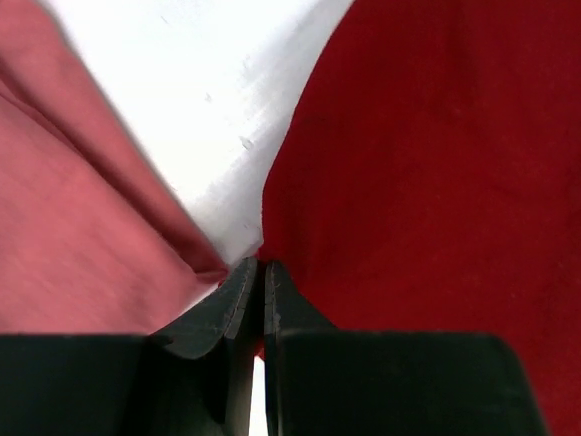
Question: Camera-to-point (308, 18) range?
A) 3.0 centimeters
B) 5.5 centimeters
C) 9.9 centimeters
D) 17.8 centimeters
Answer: D)

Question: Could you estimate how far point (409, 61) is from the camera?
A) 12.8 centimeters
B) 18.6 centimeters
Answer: B)

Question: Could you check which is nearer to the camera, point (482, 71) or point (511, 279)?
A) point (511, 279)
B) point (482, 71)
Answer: B)

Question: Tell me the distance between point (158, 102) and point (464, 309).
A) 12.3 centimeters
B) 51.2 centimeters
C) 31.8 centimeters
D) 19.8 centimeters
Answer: D)

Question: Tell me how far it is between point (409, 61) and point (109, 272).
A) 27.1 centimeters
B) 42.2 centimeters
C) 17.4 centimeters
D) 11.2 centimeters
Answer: C)

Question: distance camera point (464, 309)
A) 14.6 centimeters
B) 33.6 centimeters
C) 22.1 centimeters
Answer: C)

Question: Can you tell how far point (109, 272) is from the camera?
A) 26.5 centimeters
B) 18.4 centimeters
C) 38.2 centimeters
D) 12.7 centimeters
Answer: B)

